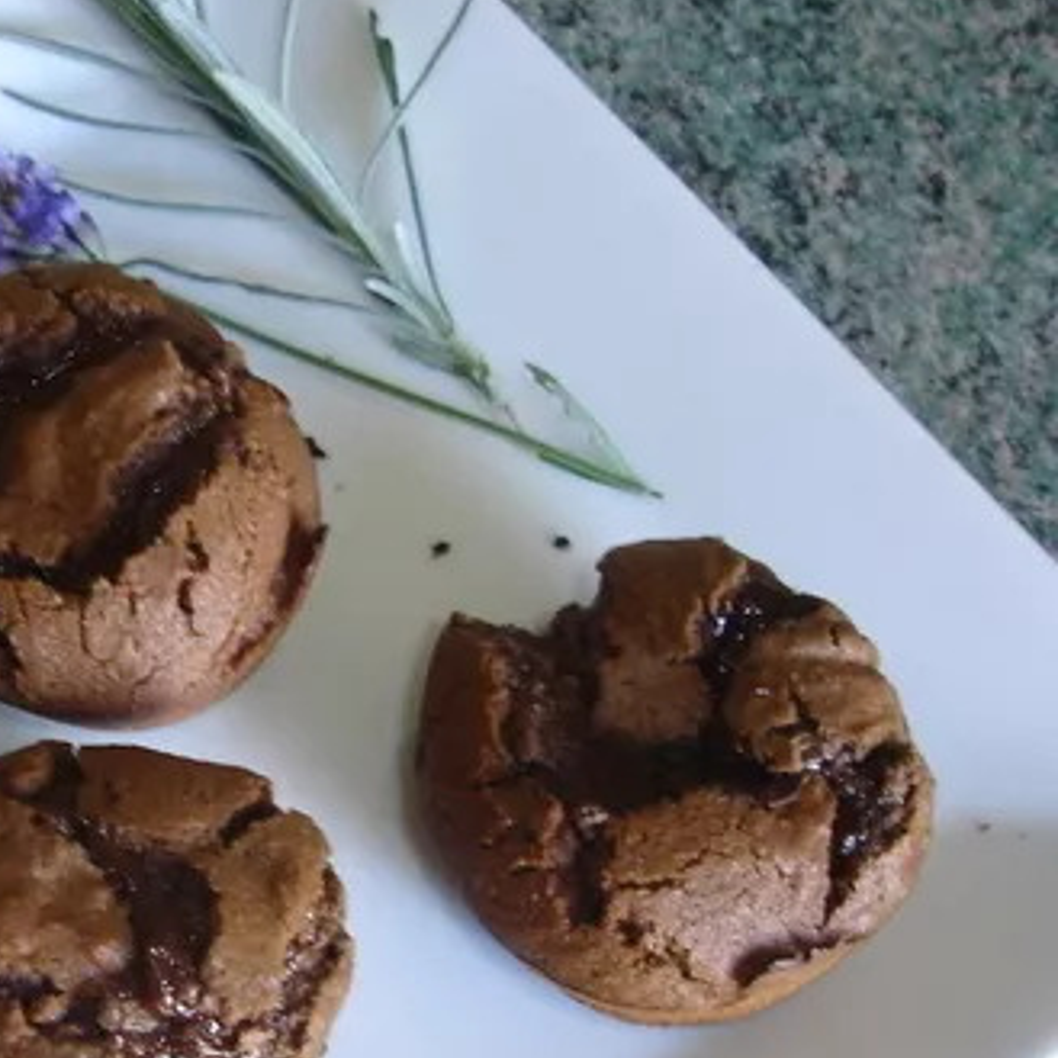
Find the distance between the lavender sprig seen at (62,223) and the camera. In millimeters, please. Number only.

468

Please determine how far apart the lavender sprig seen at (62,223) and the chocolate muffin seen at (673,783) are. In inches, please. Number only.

4.5

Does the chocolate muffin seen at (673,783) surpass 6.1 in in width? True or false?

false

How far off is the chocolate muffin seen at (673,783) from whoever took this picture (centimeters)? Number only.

44.3

